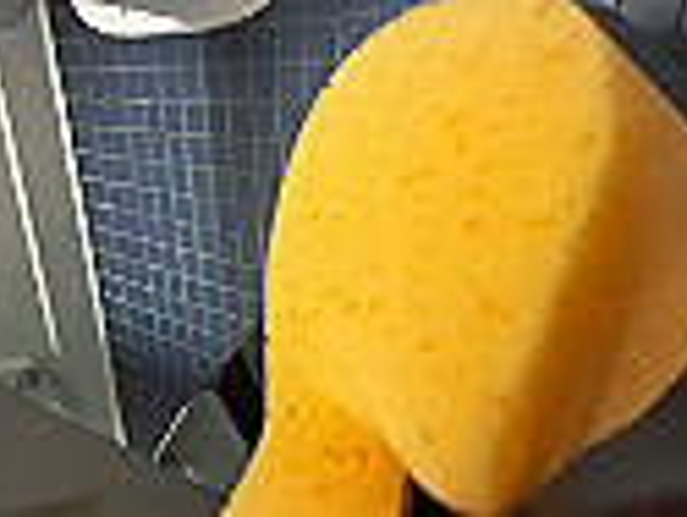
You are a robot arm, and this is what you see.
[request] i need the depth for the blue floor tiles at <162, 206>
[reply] 36.3 in, roughly.
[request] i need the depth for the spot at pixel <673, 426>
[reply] 8.5 in, roughly.
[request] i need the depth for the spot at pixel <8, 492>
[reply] 9.2 in, roughly.
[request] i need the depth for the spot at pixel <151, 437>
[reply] 47.3 in, roughly.
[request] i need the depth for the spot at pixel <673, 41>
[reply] 15.9 in, roughly.
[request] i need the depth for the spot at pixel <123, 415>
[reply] 49.3 in, roughly.
